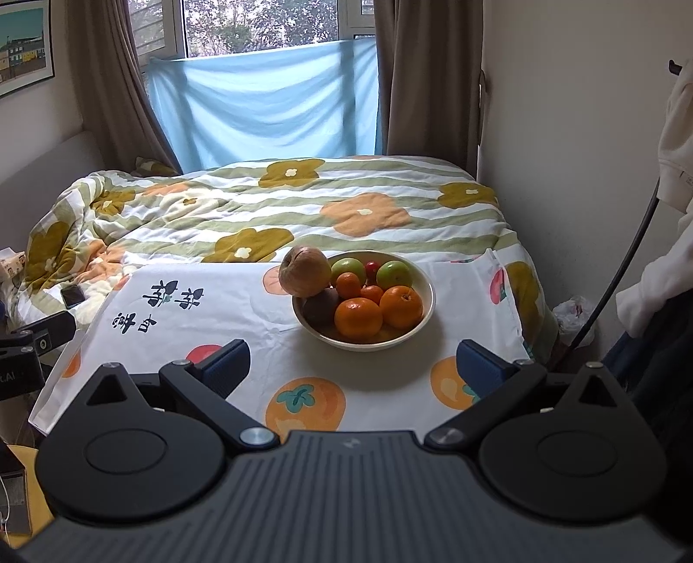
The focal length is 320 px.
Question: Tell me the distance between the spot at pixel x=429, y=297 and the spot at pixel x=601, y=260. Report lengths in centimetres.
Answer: About 64.6cm, straight-line.

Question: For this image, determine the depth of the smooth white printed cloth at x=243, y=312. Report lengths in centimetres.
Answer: Depth: 48.0cm.

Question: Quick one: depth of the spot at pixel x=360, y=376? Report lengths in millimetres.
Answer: 387mm from the camera.

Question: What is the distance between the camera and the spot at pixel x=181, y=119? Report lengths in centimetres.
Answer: The camera is 155.8cm from the spot at pixel x=181, y=119.

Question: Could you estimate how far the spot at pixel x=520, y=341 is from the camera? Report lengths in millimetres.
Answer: It's 345mm away.

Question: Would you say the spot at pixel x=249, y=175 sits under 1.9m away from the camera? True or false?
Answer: True.

